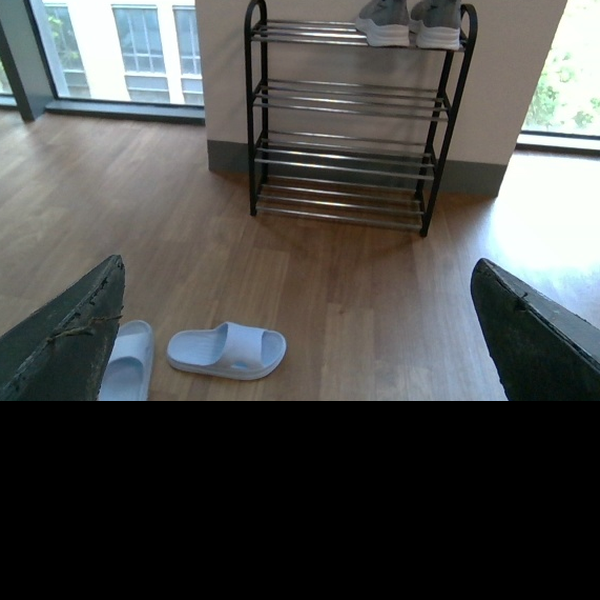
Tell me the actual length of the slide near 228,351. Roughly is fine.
22 cm
